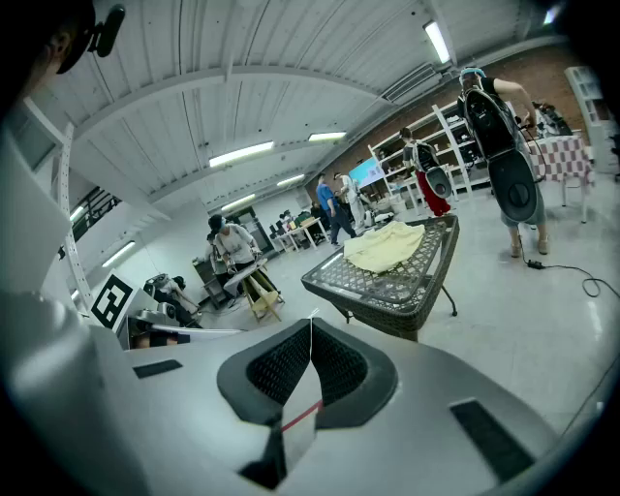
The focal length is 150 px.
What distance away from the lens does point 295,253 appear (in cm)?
470.0

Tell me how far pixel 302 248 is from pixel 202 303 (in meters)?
3.37

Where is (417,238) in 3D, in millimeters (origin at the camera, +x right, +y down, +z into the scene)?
(428, -36, 519)

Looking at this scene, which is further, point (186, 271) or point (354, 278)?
point (186, 271)

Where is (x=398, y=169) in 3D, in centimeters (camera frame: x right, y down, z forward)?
(230.0, -207.8, 326.0)

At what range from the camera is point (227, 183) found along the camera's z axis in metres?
3.61

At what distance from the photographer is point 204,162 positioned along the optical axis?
2.25 m

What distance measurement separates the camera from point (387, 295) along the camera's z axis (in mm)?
376

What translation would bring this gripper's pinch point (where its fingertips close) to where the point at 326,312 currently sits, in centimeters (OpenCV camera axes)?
(17.2, 63.0, 136.3)

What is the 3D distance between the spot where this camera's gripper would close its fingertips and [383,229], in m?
0.83

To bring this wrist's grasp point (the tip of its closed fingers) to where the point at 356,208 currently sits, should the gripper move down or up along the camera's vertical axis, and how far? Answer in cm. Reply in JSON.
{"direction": "up", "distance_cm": 108.1}

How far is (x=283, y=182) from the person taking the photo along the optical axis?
5160 mm

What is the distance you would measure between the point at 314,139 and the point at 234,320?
13.452 feet

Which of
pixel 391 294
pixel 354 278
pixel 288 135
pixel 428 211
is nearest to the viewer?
pixel 391 294

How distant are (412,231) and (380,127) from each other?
456.8cm

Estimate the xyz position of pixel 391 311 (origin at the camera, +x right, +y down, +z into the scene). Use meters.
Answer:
(0.190, 0.150, 0.305)

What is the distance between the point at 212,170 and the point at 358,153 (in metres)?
4.21

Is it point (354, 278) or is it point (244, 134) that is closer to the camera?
point (354, 278)

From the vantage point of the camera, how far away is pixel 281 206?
5.59 metres

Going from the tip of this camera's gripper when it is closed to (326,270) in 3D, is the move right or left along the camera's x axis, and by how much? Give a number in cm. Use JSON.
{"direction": "right", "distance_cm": 8.8}

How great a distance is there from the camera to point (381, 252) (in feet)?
1.98

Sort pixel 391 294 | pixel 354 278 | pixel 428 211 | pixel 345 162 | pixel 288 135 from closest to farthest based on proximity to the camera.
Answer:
pixel 391 294 → pixel 354 278 → pixel 428 211 → pixel 288 135 → pixel 345 162

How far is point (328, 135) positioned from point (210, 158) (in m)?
2.75

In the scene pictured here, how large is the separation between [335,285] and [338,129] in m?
4.56

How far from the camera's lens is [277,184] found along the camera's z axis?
514.3 centimetres

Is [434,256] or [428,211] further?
[428,211]

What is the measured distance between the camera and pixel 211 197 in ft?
12.47
